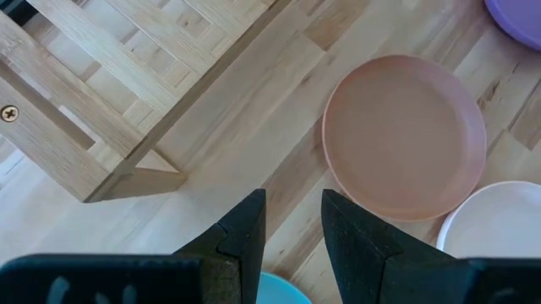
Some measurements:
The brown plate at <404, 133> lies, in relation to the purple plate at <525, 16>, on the left side of it in the image.
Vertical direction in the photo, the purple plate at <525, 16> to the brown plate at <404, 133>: down.
